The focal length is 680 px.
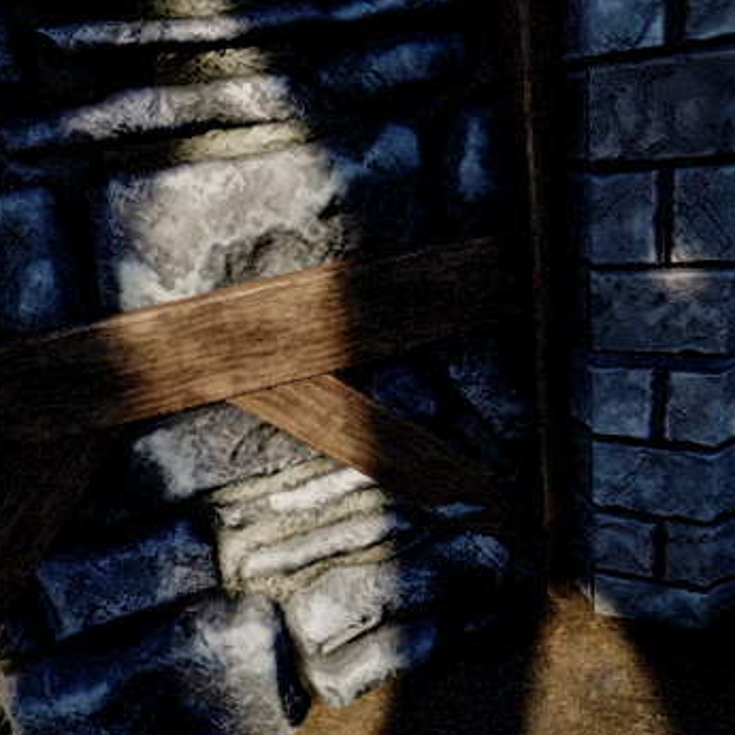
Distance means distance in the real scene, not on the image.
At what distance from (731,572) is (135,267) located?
1947 millimetres

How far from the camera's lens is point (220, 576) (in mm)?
2058

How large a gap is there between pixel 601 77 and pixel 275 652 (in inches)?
72.3

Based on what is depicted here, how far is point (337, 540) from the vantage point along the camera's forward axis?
2097 millimetres

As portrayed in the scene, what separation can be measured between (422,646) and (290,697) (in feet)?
1.53

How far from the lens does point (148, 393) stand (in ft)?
5.76

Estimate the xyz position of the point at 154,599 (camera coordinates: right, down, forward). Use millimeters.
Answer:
(-632, 693, 1973)

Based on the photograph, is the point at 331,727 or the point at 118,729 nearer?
the point at 118,729

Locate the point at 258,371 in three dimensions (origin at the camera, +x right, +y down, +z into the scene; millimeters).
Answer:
(-293, 18, 1826)

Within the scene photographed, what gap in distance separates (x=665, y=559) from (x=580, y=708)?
0.52 m

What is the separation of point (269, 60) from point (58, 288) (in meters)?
0.78

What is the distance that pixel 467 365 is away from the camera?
209 centimetres

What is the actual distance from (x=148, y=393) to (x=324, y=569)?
828mm

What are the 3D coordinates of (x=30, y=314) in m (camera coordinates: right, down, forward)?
(-0.84, -0.13, 1.70)

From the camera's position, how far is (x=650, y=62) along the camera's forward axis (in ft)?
5.23

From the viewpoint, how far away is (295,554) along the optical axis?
2058 millimetres

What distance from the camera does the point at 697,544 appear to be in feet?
6.53

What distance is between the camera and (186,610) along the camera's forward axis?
2062 millimetres

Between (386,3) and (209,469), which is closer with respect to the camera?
(386,3)

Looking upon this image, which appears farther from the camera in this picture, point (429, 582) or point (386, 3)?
point (429, 582)

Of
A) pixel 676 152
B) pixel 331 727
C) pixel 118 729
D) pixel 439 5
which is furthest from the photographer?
pixel 331 727

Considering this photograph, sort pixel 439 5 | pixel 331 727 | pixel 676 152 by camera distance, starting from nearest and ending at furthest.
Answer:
pixel 676 152
pixel 439 5
pixel 331 727

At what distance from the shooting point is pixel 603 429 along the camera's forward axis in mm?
1988
